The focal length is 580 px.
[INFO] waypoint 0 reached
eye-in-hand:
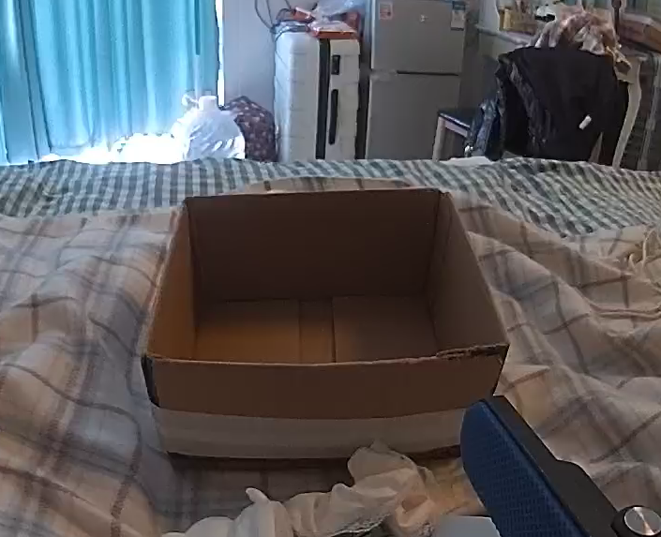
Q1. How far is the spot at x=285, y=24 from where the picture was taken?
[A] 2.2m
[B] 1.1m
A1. A

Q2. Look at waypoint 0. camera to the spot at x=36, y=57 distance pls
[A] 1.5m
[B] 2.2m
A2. B

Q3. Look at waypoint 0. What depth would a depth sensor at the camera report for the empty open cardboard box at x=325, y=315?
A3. 0.5m

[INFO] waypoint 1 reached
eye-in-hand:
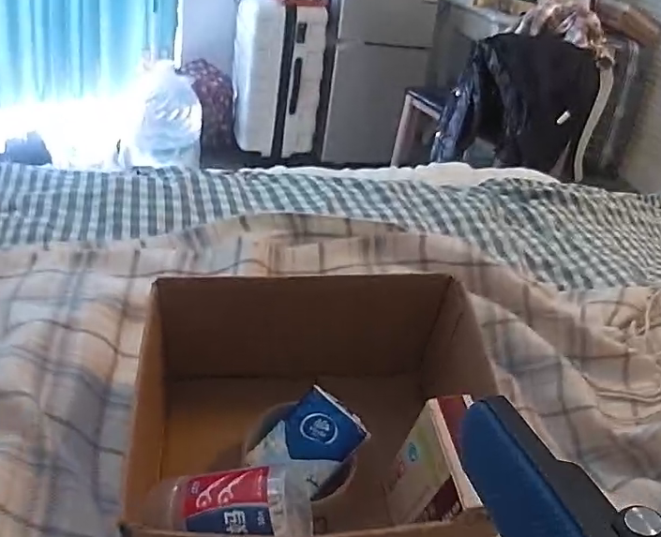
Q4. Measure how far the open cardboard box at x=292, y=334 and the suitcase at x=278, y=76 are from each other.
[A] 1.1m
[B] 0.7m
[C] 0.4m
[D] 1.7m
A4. D

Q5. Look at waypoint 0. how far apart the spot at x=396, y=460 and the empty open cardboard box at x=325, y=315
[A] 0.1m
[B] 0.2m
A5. B

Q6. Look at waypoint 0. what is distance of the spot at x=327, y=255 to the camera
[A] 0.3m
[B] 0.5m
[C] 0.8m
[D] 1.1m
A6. B

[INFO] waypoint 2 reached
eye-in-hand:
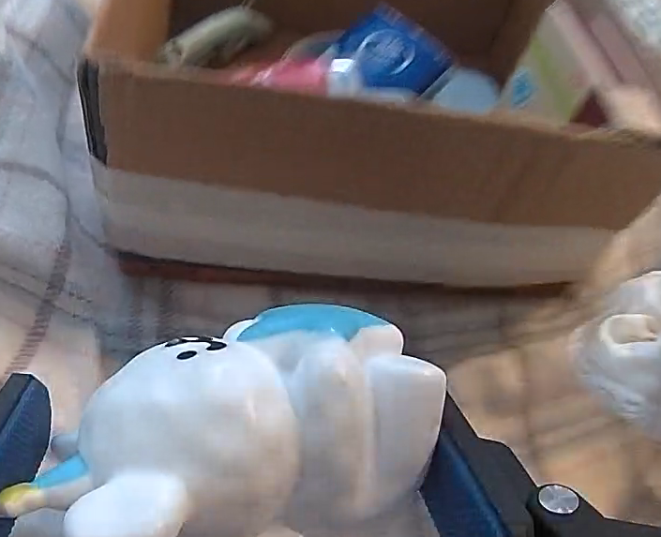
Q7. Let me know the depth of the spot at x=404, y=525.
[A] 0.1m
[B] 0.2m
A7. B

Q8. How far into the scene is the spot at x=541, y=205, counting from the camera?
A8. 0.2m

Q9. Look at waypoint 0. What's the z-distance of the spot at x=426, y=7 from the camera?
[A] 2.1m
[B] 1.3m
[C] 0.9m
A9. A

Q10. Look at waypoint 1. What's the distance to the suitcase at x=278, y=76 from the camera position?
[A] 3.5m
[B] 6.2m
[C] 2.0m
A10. C

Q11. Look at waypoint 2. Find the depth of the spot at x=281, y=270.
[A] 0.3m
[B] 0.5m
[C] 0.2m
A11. C

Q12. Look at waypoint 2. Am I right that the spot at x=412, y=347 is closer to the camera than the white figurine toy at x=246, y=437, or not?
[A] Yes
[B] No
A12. B

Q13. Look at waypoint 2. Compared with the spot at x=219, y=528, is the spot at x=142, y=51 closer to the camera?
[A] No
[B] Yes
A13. A

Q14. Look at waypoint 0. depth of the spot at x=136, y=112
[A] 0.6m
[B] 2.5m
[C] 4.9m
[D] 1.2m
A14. B

